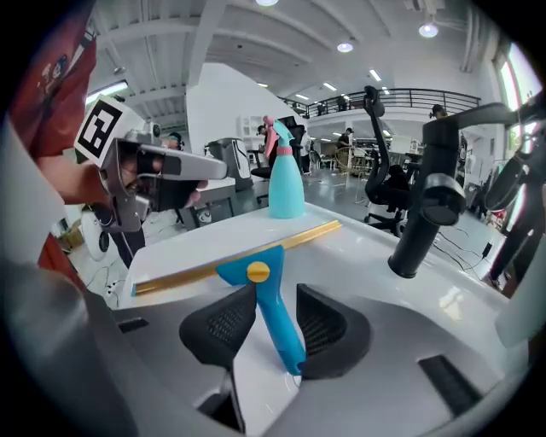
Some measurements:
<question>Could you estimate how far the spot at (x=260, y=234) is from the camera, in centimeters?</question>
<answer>23.7 centimeters.</answer>
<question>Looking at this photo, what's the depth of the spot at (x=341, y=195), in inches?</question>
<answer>Close to 84.8 inches.</answer>
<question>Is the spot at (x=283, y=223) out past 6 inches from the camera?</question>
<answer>yes</answer>
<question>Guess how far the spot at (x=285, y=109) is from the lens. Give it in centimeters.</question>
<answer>Approximately 377.3 centimeters.</answer>
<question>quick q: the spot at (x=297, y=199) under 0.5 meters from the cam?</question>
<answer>yes</answer>
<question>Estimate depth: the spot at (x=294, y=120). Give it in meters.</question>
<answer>1.461 meters, roughly.</answer>
